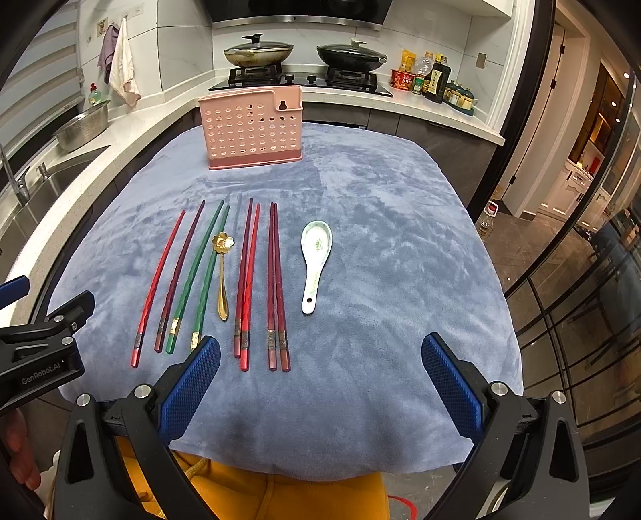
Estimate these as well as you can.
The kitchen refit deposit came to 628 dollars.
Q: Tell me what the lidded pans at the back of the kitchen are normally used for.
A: They are used for cooking food on a stove.
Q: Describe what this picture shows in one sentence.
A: A kitchen with a table under a blue-grey cloth, on which chopsticks, two spoons and a pink basket are laid out, with black gripper jaws in the foreground.
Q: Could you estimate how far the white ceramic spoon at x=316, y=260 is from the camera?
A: 29.2cm
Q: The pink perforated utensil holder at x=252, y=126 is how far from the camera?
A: 37.4cm
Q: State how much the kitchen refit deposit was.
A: 628 dollars
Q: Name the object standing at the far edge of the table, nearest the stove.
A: A pink perforated basket
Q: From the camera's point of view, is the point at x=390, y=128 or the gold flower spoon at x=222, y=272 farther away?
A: the point at x=390, y=128
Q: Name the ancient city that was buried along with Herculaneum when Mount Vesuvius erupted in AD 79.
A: The city was Pompeii.
